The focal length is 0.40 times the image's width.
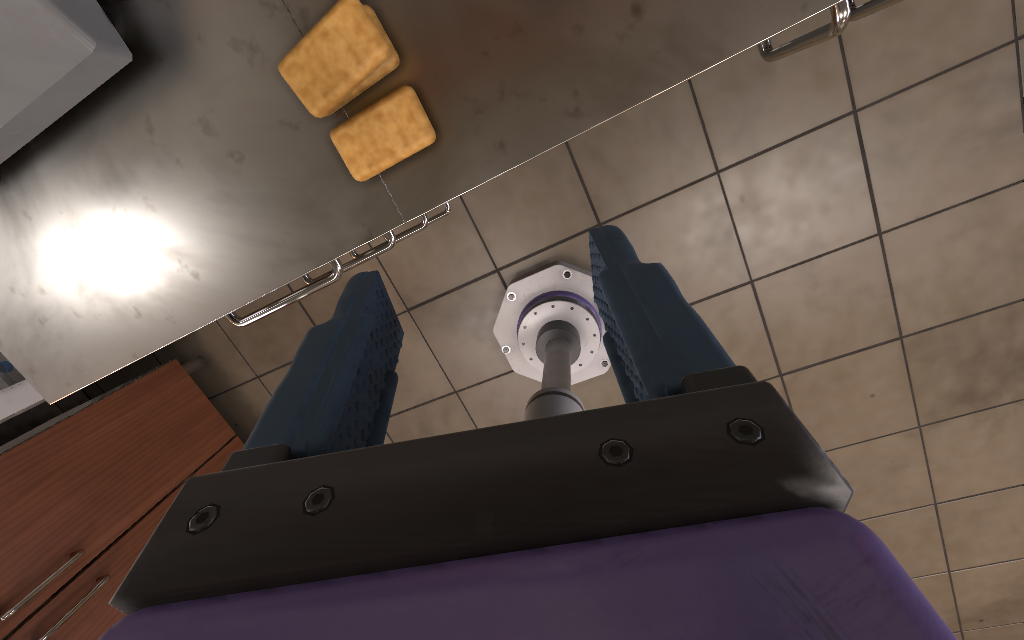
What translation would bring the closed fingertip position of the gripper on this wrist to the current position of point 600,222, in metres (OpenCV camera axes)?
(0.241, -0.245, 0.995)

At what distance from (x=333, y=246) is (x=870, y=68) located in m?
1.214

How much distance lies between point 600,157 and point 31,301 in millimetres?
1032

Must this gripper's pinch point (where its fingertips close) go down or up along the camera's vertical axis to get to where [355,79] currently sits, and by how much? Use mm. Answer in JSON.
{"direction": "up", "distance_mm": 142}

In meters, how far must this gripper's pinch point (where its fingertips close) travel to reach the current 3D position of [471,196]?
1.061

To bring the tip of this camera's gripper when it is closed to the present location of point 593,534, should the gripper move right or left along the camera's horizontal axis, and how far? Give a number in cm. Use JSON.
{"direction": "right", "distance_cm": 1.8}

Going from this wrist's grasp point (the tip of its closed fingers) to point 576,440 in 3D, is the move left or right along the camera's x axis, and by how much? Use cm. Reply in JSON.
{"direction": "right", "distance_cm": 1.7}

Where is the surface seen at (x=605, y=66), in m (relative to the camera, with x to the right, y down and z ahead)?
(0.061, -0.164, 0.282)

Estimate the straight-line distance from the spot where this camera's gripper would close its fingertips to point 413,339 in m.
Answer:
1.230

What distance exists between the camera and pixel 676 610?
44 millimetres

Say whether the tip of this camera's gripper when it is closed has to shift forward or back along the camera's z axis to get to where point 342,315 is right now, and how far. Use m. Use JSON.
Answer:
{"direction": "back", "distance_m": 0.028}

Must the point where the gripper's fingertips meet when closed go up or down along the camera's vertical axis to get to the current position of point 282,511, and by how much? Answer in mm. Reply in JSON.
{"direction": "down", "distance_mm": 40}

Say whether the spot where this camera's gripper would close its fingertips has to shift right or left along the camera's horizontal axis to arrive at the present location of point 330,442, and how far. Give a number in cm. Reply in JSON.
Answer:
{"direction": "left", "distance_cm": 3.0}

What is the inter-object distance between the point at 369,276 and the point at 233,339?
1548 millimetres

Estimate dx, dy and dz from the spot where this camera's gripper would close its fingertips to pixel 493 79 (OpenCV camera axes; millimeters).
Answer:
(-5, -149, 139)

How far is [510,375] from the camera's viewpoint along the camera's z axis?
4.433 ft

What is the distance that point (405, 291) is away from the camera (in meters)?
1.287

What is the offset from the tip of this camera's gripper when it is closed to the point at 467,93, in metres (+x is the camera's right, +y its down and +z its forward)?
(-0.023, -0.142, 0.144)

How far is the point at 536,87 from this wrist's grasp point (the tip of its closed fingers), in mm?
200

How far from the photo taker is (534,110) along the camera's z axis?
11.66 inches
